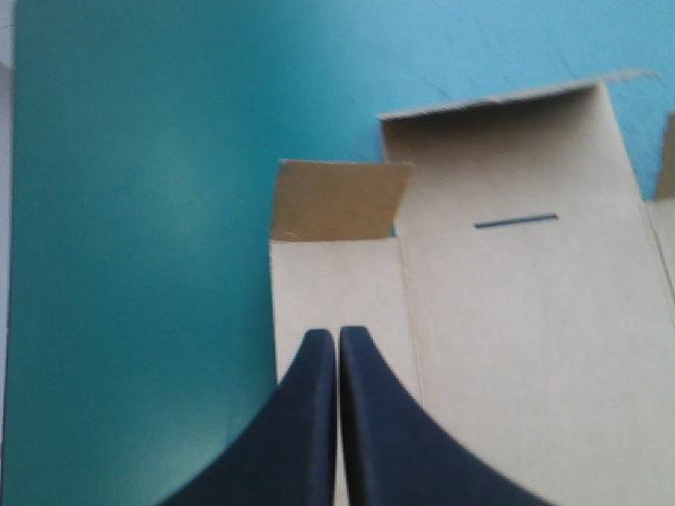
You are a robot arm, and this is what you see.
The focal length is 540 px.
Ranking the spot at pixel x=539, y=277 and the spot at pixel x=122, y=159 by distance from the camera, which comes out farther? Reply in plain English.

The spot at pixel x=122, y=159 is the farther one.

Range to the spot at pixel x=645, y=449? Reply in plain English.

Approximately 33.0 centimeters.

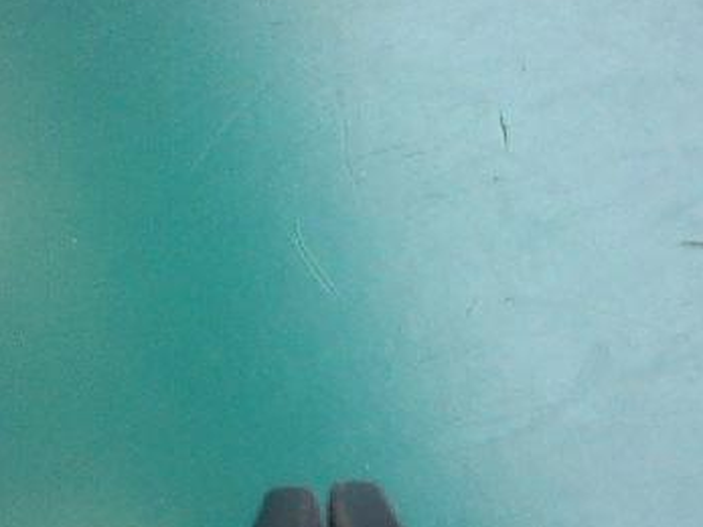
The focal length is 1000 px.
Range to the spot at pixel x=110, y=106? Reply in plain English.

Approximately 26.0 centimeters.

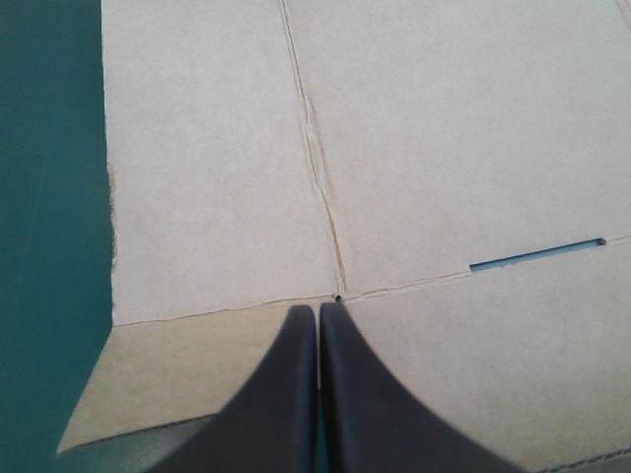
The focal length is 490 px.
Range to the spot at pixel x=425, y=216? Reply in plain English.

Approximately 23.9 centimeters.

